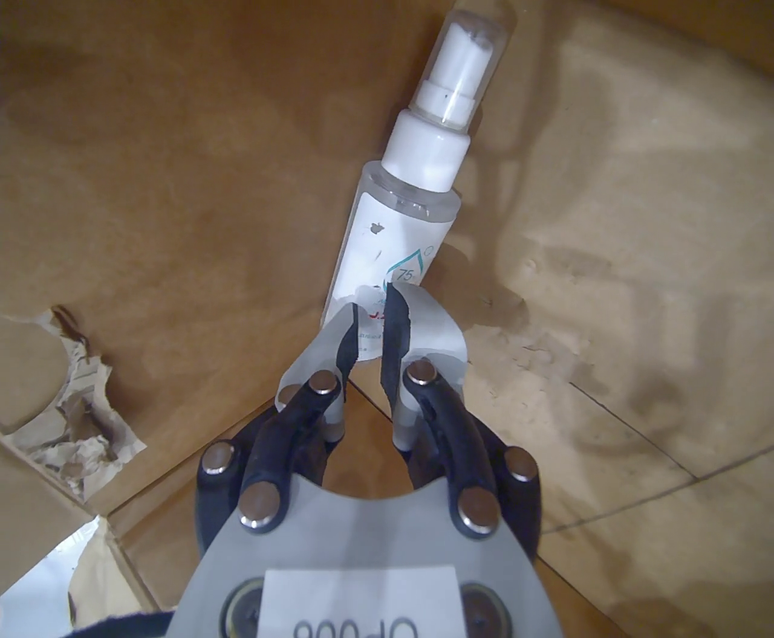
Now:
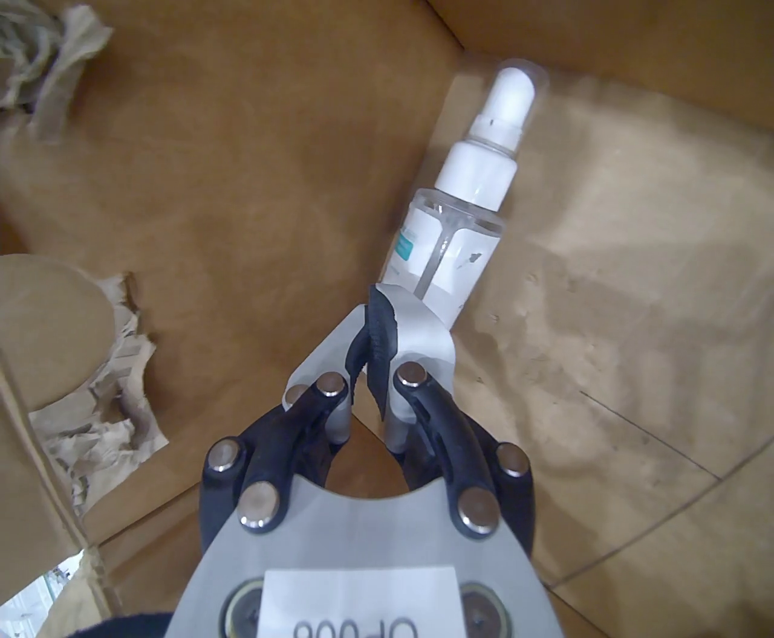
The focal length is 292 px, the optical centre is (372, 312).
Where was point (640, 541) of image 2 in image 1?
[609, 516]
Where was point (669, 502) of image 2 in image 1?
[643, 489]
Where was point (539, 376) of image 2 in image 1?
[528, 363]
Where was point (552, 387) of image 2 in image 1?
[541, 375]
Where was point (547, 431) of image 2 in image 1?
[531, 414]
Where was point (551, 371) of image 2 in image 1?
[541, 360]
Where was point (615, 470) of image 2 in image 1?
[594, 455]
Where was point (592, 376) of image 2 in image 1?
[584, 370]
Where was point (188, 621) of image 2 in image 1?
on the gripper
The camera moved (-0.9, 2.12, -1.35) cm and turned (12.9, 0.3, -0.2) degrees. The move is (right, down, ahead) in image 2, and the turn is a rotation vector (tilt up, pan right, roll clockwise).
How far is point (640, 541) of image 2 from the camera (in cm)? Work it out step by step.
In image 1: (609, 516)
Lens distortion: too large to triangulate
Depth ≈ 11.9 cm
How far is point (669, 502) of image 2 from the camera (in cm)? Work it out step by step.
In image 1: (643, 489)
Lens distortion: too large to triangulate
Depth ≈ 10.9 cm
